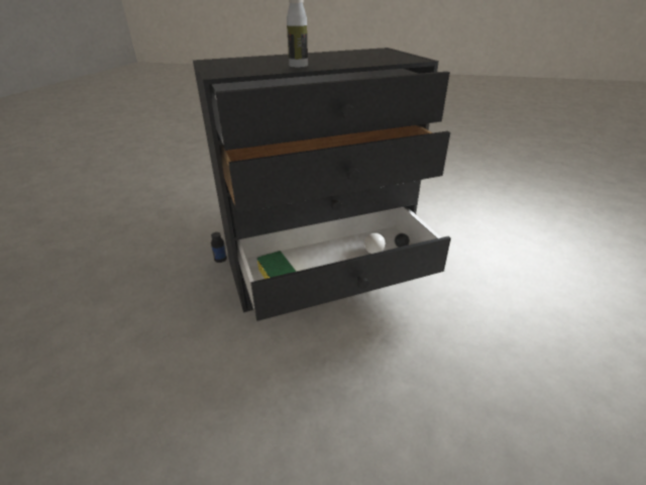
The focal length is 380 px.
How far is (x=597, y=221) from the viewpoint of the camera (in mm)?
1447

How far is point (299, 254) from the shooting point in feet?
3.494

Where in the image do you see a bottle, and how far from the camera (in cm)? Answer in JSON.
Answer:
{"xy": [218, 248], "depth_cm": 122.2}

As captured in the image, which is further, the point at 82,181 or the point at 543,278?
the point at 82,181

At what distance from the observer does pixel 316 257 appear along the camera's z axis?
1.053 m

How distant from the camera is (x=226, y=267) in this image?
123.4cm

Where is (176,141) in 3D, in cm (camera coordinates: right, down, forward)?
(-85.7, -58.6, 222.5)

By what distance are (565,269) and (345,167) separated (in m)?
0.861

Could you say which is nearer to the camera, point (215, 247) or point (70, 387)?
point (70, 387)

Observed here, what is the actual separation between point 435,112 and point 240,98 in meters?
0.438

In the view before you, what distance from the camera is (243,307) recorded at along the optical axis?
105.2 cm

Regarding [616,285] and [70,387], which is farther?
[616,285]

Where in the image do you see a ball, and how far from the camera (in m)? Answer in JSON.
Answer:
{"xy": [373, 243], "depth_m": 1.027}

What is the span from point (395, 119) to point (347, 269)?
1.138 feet

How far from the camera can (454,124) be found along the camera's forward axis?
2448mm

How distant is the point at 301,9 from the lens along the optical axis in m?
0.772

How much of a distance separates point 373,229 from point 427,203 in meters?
0.516

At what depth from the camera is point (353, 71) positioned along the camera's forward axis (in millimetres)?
814

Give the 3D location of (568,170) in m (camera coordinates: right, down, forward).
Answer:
(1.189, -0.349, 1.844)
